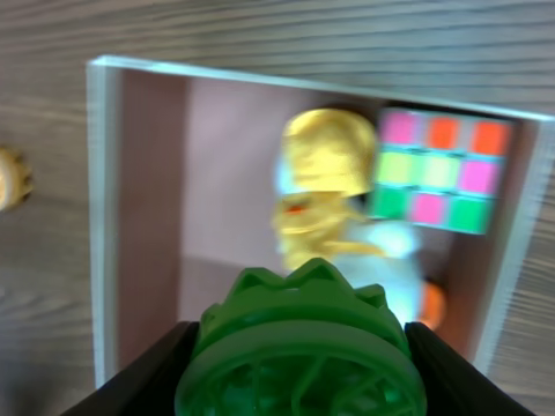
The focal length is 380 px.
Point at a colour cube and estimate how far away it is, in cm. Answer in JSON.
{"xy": [443, 148], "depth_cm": 17.8}
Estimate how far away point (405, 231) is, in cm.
19.0
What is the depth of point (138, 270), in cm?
22.8
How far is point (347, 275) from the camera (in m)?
0.192
